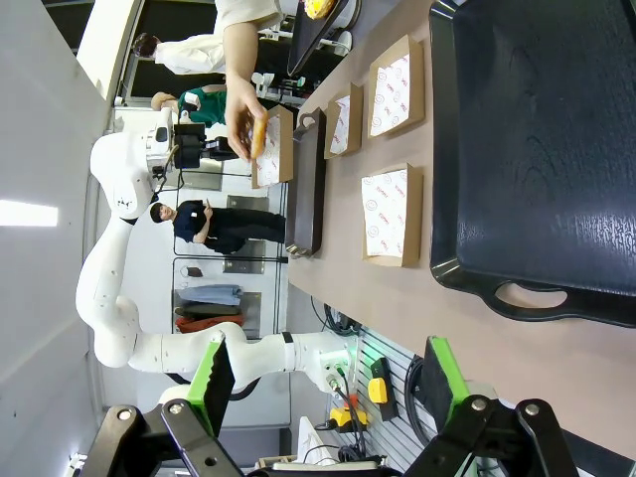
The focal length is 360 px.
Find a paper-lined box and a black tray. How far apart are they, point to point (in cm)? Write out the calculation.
Paper-lined box: pixel (272, 168), depth ~ 64.5 cm
Black tray: pixel (535, 77), depth ~ 28.3 cm
Difference in the image plane ~ 30.0 cm
Depth difference = 64.5 - 28.3 = 36.2 cm
Distance = sqrt(difference in the image plane**2 + depth difference**2) = sqrt(30.0**2 + 36.2**2) = 47.0 cm
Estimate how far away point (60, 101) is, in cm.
229.0
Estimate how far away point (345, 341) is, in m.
1.013
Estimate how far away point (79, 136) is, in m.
2.851
